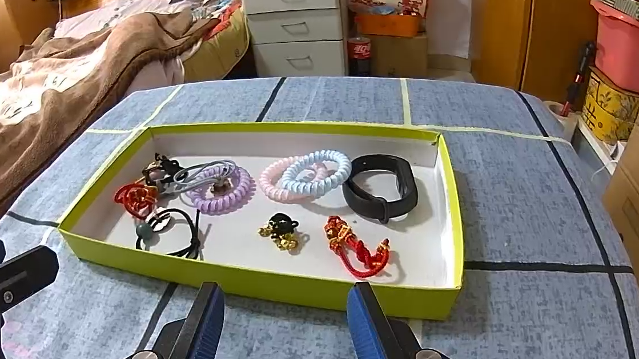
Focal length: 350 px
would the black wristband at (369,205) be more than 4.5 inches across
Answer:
no
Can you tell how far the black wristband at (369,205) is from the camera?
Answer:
9.2 inches from the camera.
